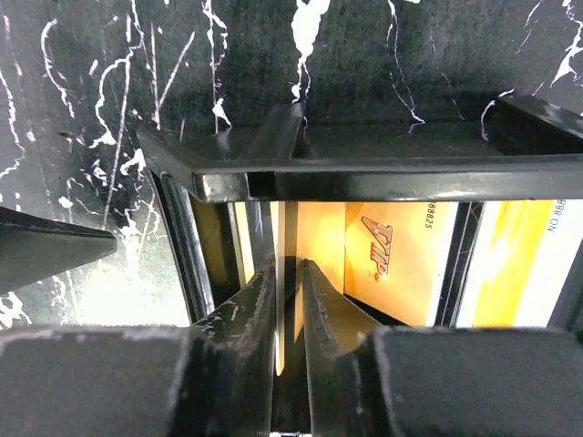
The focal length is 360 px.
Question: How much lateral travel brings the tool tip in line with the thin orange-gold card at pixel column 397, row 241? No need to be exact.
Answer: right by 0.04 m

Question: Determine the axial distance between the fingertips and the thin orange-gold card at pixel column 397, row 241. No need to be exact.
Answer: 0.01 m

